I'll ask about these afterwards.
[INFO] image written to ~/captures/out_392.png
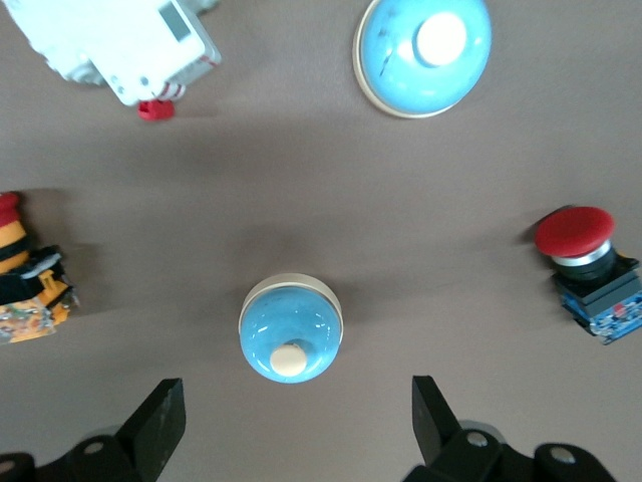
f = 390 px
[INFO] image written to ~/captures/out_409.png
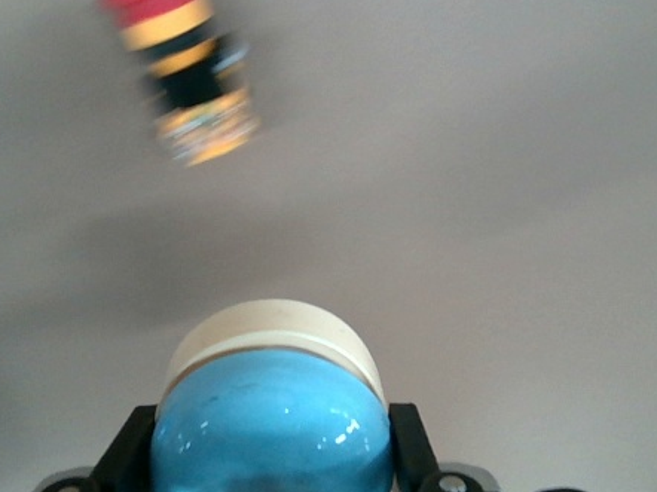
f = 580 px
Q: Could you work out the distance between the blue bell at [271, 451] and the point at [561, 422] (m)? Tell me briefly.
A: Close to 0.329 m.
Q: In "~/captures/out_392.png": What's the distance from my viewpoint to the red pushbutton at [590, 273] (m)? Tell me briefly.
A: Depth: 0.210 m.
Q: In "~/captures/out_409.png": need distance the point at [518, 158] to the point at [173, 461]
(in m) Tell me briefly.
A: About 0.235 m apart.
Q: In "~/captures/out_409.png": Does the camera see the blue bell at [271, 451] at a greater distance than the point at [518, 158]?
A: Nope.
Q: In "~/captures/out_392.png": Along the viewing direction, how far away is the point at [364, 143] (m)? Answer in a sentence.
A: The point at [364, 143] sits about 0.210 m away.
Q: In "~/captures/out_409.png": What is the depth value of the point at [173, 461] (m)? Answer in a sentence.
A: The point at [173, 461] sits about 0.124 m away.
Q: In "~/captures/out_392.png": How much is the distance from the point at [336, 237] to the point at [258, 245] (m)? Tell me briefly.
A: Close to 0.046 m.
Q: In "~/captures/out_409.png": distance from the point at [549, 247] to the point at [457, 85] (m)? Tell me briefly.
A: Around 0.112 m.
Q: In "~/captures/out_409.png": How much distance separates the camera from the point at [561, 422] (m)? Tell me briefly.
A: About 0.392 m.
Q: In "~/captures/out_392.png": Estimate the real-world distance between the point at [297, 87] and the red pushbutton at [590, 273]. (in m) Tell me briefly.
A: About 0.186 m apart.
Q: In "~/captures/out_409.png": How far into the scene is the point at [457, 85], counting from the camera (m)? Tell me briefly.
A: Somewhere near 0.274 m.
